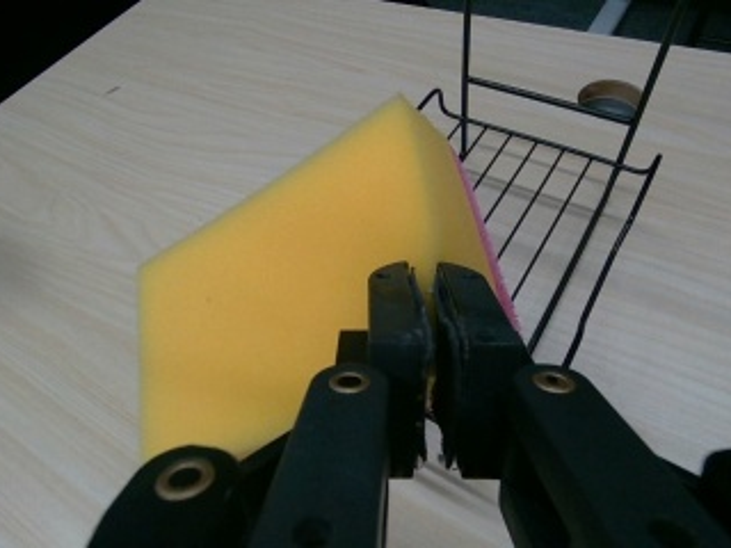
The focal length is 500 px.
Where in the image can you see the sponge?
[282, 284]

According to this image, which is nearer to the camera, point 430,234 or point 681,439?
point 430,234

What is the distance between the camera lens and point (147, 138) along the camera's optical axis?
17.23 inches

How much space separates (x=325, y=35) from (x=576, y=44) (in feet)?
0.761

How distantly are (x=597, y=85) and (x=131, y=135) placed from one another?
0.395m

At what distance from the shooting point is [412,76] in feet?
1.396

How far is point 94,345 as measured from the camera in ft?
1.064

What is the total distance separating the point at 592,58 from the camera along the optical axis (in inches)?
15.92

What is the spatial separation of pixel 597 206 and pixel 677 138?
0.092 meters

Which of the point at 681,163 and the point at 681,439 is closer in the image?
the point at 681,439

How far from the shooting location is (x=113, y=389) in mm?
303

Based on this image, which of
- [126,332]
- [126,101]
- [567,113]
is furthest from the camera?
[126,101]

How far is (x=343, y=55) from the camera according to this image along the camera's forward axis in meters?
0.459

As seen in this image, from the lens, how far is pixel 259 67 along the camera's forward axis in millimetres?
471

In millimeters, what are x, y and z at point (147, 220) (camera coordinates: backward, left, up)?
(-380, 165, 41)

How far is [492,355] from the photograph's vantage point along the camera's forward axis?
0.242 ft

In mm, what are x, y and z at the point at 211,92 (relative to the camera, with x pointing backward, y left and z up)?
(-460, 142, 167)

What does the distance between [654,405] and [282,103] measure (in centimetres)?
35.9
